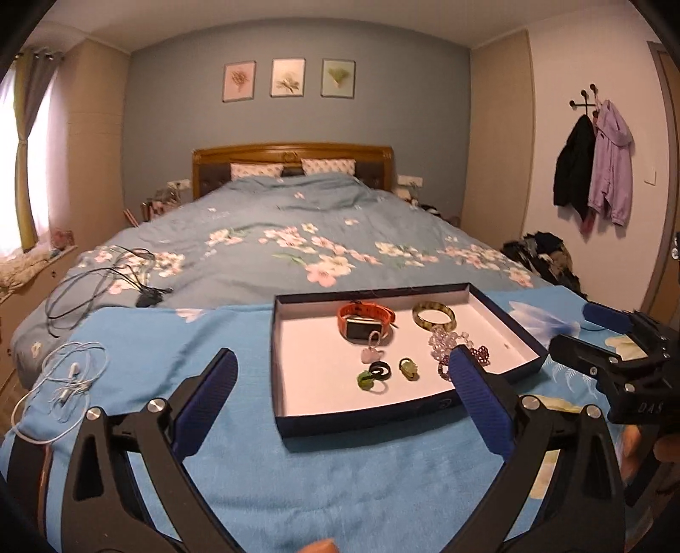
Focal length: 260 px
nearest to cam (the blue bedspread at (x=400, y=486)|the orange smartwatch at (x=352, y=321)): blue bedspread
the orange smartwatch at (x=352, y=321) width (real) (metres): 0.06
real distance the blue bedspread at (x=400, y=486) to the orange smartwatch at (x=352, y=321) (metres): 0.19
